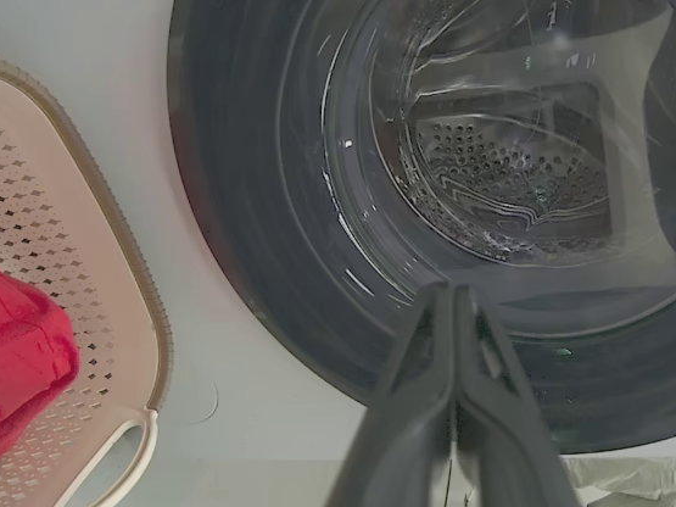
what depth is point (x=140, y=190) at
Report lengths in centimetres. approximately 46.8 centimetres
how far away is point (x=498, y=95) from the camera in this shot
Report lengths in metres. approximately 0.390 metres
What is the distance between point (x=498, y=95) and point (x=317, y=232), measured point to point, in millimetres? approximately 155 millimetres
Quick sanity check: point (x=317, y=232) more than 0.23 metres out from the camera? yes
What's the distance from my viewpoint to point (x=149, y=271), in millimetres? approximately 495 millimetres
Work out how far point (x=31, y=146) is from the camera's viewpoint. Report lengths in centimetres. approximately 43.6 centimetres
